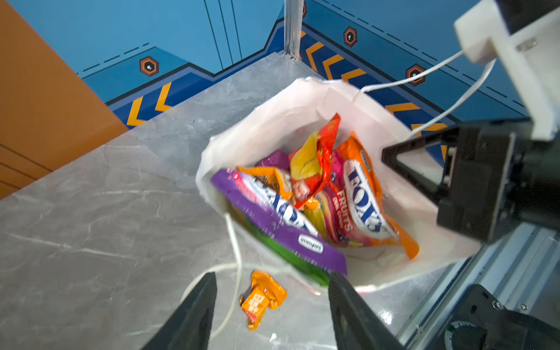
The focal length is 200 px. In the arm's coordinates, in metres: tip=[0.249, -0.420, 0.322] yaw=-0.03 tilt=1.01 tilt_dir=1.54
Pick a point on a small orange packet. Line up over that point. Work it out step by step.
Small orange packet: at (262, 298)
Where the gripper would land: (272, 294)
Offset right in the picture: about -0.017 m
Offset up in the picture: about -0.006 m
Picture right, in the arm's axes = (cos(yaw), sin(yaw)) = (cos(-0.03), sin(-0.03)) = (1.000, -0.030)
Picture up, in the arm's axes = (-sin(yaw), cos(yaw)) = (0.030, 1.000)
Move = offset right * picture right + offset up * picture up = -0.017 * (1.000, -0.030) + (-0.006) * (0.030, 1.000) = (-0.017, -0.005) m
New position = tip + move = (0.249, -0.420) + (-0.017, -0.005) = (0.232, -0.425) m
Length of the move = sqrt((-0.017)^2 + (-0.005)^2) = 0.018 m
Lined up to begin with (within 0.02 m)? 0.018 < 0.02, so yes
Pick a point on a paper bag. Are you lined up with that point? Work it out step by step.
Paper bag: at (273, 121)
Where the gripper would land: (272, 294)
Offset right in the picture: about 0.003 m
Offset up in the picture: about 0.174 m
Picture right, in the arm's axes = (cos(yaw), sin(yaw)) = (cos(-0.03), sin(-0.03)) = (1.000, -0.030)
Picture up, in the arm's axes = (-sin(yaw), cos(yaw)) = (0.030, 1.000)
Move = offset right * picture right + offset up * picture up = 0.003 * (1.000, -0.030) + 0.174 * (0.030, 1.000) = (0.008, 0.174) m
New position = tip + move = (0.249, -0.420) + (0.008, 0.174) = (0.257, -0.246) m
Length of the move = sqrt(0.008^2 + 0.174^2) = 0.174 m
Lined up (within 0.02 m)? 0.174 >= 0.02, so no
